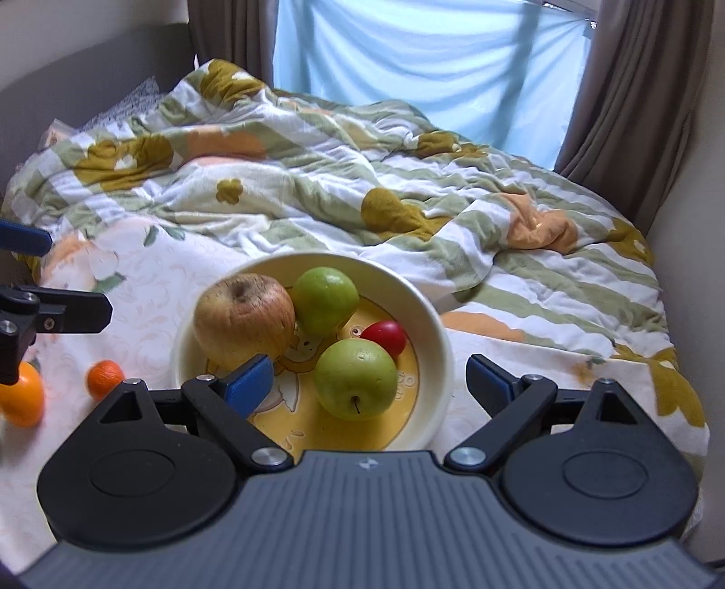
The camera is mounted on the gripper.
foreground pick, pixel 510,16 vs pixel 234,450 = pixel 234,450
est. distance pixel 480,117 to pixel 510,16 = 46.0 cm
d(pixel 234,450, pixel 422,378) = 19.3 cm
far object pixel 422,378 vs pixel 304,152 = pixel 304,152
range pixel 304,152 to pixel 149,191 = 42.7 cm
